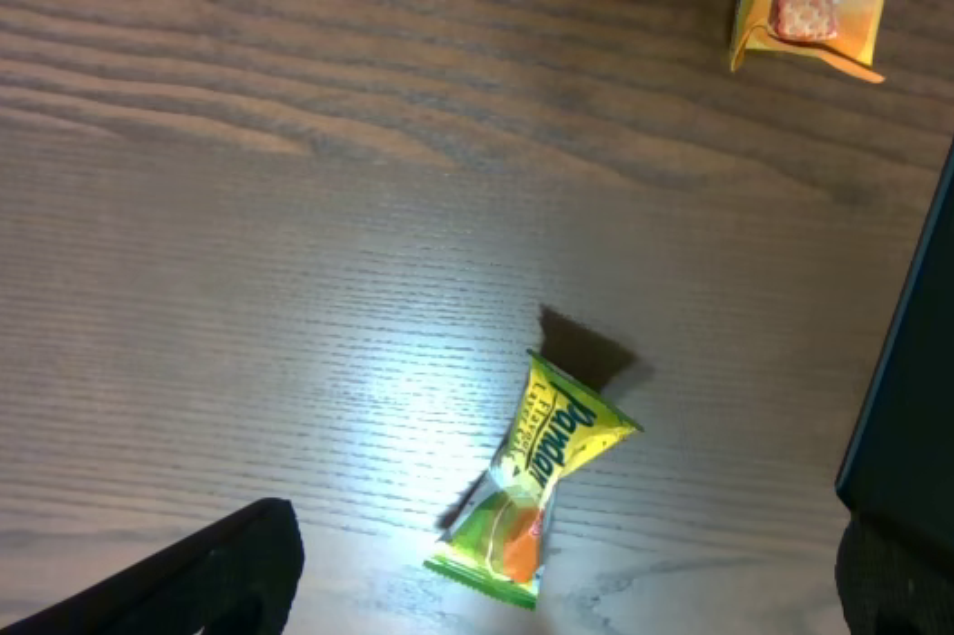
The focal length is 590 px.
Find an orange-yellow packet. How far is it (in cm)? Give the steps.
Position in the image: (837, 42)
Edges: (732, 41), (875, 41)
Apparent size = 875 − 732 = 143 px
Physical size ≈ 5.1 cm
Depth = focal length × physical size / apparent size = 590 × 5.1 / 143 = 21.0 cm
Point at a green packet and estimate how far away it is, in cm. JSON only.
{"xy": [567, 426], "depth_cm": 23.8}
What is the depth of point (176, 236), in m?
0.24
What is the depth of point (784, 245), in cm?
25.6
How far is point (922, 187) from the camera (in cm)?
25.2
